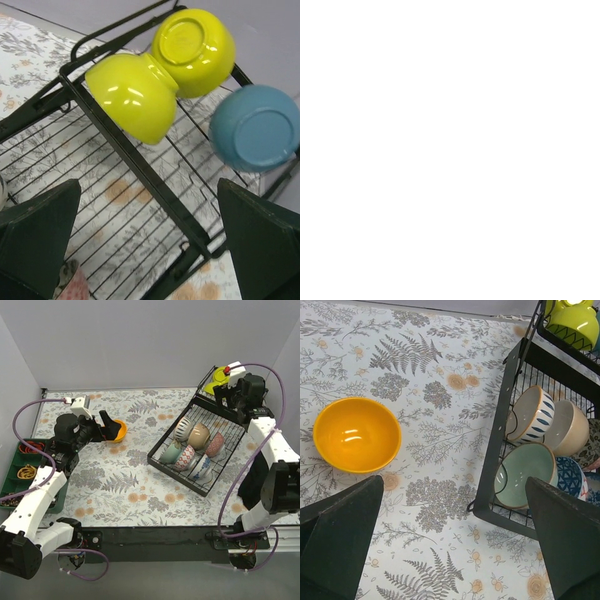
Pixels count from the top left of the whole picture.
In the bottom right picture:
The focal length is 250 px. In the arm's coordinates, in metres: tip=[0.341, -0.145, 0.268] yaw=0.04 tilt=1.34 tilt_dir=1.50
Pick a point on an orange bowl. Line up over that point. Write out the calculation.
Orange bowl: at (357, 434)
Spot straight below the gripper: (384, 529)
Error right in the image ≈ -0.061 m
Error up in the image ≈ 0.129 m
Image right, in the arm's axes = (cos(yaw), sin(yaw)) = (cos(0.04), sin(0.04)) = (0.999, 0.040)
Image up, in the arm's axes = (-sin(yaw), cos(yaw)) = (-0.040, 0.999)
Move = error right * image right + error up * image up = -0.061 * (0.999, 0.040) + 0.129 * (-0.040, 0.999) = (-0.066, 0.126) m
Goal = tip + move = (0.341, -0.145) + (-0.066, 0.126) = (0.275, -0.019) m
Length of the move = sqrt((-0.066)^2 + 0.126^2) = 0.142 m
Lined up before moving (within 0.02 m)? 0.142 >= 0.02, so no
